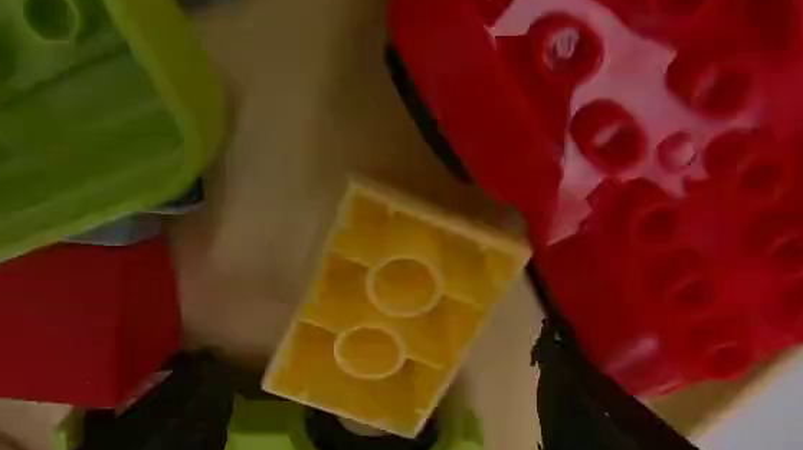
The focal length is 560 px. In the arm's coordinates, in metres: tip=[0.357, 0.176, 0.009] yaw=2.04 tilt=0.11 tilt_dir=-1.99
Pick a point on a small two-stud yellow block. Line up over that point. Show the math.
Small two-stud yellow block: at (390, 311)
Spot straight below the gripper: (383, 371)
Offset right in the image ≈ 0.001 m
Offset up in the image ≈ 0.014 m
Image right, in the arm's axes = (cos(yaw), sin(yaw)) = (cos(2.04), sin(2.04)) = (-0.452, 0.892)
Image up, in the arm's axes = (-sin(yaw), cos(yaw)) = (-0.892, -0.452)
Move = offset right · image right + offset up · image up = 0.001 · (-0.452, 0.892) + 0.014 · (-0.892, -0.452) = (-0.013, -0.005) m
New position = tip + move = (0.357, 0.176) + (-0.013, -0.005) = (0.344, 0.171) m
Length of the move = √((-0.013)² + (-0.005)²) = 0.014 m
Lined up to begin with (within 0.02 m)? 0.014 < 0.02, so yes
